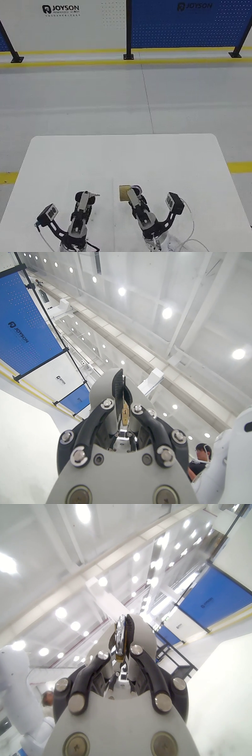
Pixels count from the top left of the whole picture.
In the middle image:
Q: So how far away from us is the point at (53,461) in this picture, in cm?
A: 41.2 cm
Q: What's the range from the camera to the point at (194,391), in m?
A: 5.075 m
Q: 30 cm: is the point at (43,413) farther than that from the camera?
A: Yes
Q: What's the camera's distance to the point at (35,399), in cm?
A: 235.8 cm
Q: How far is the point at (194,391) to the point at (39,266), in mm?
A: 13720 mm
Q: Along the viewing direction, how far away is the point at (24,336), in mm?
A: 1802 mm
